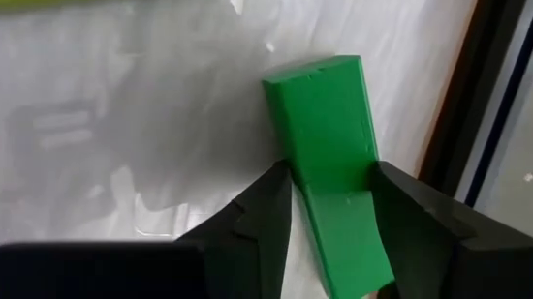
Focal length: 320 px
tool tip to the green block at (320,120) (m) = 0.027
